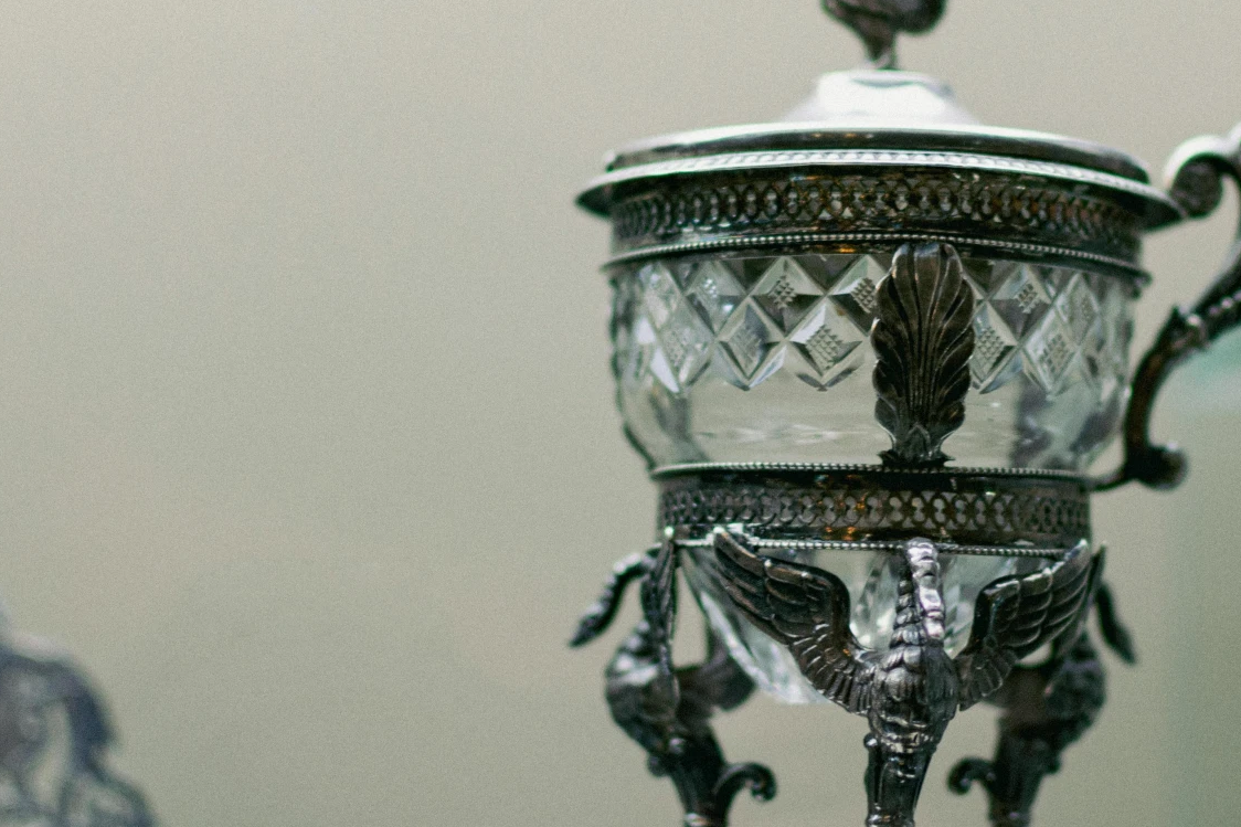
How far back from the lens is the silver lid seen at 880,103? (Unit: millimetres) about 570 mm
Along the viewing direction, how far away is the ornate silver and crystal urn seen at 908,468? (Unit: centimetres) about 56.2 cm
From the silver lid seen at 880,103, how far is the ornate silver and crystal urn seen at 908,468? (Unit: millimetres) about 46 mm
